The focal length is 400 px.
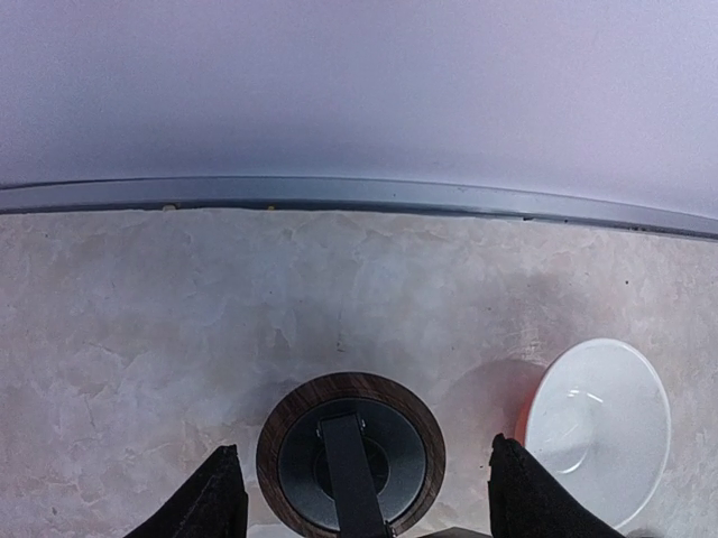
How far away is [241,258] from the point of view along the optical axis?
0.249 metres

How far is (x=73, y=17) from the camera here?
0.137 m

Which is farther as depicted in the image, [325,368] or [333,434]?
[325,368]

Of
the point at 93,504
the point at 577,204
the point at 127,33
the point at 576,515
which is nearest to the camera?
the point at 576,515

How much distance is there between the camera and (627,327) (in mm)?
270

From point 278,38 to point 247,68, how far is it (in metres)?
0.028

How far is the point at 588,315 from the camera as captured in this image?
0.269 metres

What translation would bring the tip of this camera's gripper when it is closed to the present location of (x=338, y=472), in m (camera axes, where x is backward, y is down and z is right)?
(-0.046, 0.028, -0.010)

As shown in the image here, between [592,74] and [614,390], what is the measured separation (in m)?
0.202

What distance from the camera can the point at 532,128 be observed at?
24.6cm

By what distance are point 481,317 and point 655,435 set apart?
0.148 meters

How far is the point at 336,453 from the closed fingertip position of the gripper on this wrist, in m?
0.061

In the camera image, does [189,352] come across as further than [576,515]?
Yes

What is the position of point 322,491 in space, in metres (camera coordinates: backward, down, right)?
(-0.169, 0.106, -0.018)

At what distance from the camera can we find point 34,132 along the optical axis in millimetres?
209

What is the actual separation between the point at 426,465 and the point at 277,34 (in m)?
0.230

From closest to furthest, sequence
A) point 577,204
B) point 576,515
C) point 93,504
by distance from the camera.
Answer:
point 576,515, point 93,504, point 577,204

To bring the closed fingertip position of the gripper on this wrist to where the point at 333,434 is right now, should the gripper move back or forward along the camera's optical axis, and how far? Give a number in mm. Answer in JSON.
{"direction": "forward", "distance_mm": 65}

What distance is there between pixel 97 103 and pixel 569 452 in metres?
0.383

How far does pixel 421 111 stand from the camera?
0.770 ft

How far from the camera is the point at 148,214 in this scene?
0.824 feet

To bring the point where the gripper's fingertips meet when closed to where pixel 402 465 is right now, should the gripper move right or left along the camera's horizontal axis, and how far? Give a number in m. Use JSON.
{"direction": "right", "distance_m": 0.019}

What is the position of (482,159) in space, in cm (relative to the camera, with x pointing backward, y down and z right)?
(-28.1, -8.3, 9.3)

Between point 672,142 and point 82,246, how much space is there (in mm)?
465

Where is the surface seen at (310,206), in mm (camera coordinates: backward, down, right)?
(-279, -45, -35)

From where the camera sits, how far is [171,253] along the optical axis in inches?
9.60

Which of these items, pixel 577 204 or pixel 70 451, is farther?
pixel 577 204
